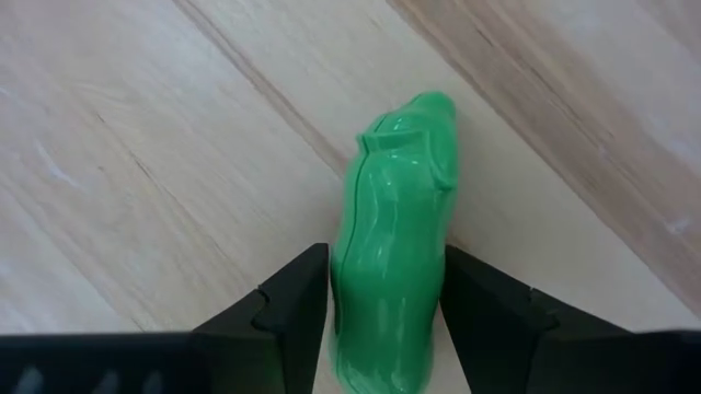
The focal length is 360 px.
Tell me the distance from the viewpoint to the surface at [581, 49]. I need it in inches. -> The depth is 4.1 in.
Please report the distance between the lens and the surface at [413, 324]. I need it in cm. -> It's roughly 8.8 cm from the lens.
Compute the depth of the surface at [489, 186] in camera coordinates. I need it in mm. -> About 109 mm.
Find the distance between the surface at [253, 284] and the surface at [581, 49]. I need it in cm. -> Estimated: 12.7 cm.
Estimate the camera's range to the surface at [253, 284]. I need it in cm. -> That's 12.2 cm.
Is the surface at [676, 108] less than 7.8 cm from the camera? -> No
